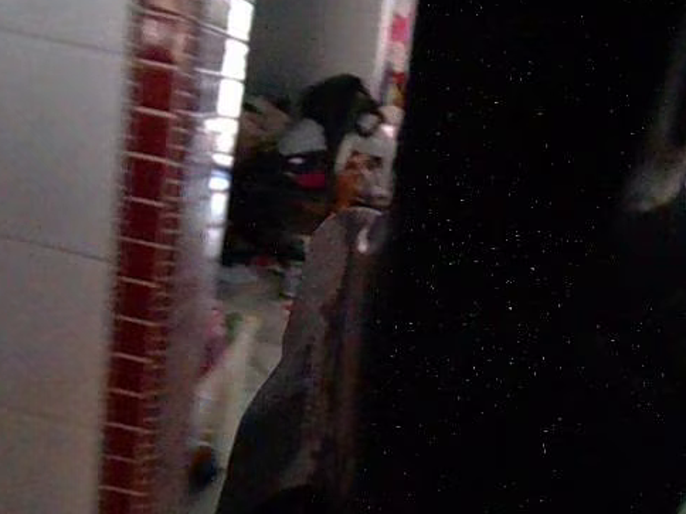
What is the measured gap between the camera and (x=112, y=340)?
0.69 metres

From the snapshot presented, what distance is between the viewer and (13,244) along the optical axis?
67.8cm

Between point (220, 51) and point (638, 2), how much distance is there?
2.277 feet

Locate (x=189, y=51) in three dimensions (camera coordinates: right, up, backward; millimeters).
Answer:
(-160, 214, -612)

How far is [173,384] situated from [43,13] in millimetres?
453

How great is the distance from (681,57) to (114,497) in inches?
33.57

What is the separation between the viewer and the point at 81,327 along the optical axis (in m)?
0.69

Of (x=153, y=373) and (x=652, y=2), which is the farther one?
(x=153, y=373)

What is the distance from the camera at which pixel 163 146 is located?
61.8 cm

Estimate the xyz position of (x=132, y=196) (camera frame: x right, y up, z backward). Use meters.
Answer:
(-0.226, 0.065, -0.634)

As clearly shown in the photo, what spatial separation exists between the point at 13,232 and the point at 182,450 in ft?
1.32

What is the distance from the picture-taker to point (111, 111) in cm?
61.5

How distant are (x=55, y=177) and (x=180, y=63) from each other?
18.8 centimetres

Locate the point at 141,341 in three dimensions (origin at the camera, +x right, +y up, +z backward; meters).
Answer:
(-0.234, -0.099, -0.682)

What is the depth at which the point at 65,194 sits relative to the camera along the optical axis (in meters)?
0.64

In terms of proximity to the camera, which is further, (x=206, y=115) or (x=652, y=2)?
(x=206, y=115)

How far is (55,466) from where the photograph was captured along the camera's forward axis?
0.77 meters

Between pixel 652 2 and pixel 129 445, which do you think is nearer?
pixel 652 2

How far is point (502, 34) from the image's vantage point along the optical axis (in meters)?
0.05

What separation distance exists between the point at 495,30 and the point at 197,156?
643 millimetres

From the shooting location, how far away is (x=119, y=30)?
59.4 centimetres
